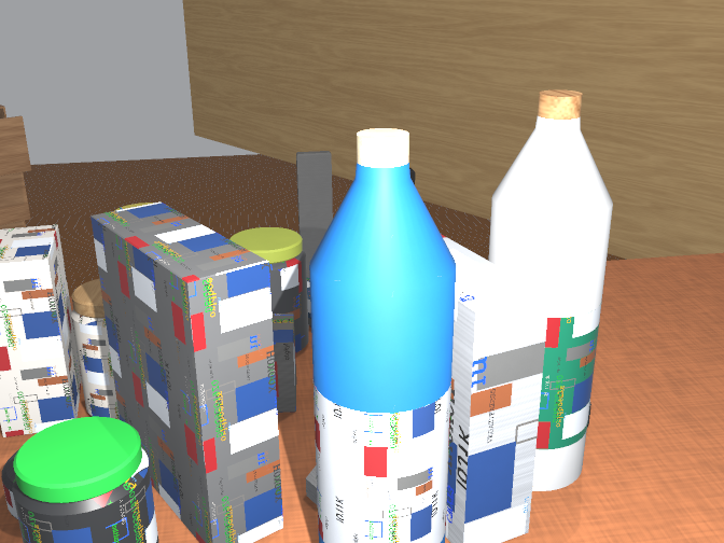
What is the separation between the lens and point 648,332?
90.7 centimetres

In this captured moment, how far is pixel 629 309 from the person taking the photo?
96.4cm

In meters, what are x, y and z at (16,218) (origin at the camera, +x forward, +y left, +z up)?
(2.342, 1.025, 0.158)

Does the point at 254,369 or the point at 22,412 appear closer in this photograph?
the point at 254,369

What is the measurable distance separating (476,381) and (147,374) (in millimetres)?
248

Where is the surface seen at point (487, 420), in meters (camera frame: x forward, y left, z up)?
(0.537, -0.085, -0.101)

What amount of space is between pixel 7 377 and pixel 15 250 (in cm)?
11.3

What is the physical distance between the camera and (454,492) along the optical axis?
0.57 m

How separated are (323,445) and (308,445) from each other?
0.695 feet

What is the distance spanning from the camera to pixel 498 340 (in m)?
0.52

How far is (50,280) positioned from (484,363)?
38.4 cm

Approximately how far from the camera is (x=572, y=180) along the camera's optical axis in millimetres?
559

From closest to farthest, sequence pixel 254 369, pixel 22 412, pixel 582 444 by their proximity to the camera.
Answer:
1. pixel 254 369
2. pixel 582 444
3. pixel 22 412

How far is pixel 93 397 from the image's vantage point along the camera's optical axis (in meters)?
0.73

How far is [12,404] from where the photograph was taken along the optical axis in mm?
707

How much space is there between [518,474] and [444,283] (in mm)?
192

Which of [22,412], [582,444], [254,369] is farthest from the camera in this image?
[22,412]

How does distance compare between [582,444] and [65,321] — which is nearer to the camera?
[582,444]

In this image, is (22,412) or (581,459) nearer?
(581,459)

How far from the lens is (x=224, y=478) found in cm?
55.3

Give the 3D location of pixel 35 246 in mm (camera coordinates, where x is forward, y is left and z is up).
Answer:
(699, 290, 22)

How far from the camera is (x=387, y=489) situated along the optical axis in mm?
486

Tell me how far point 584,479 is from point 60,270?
50.5cm
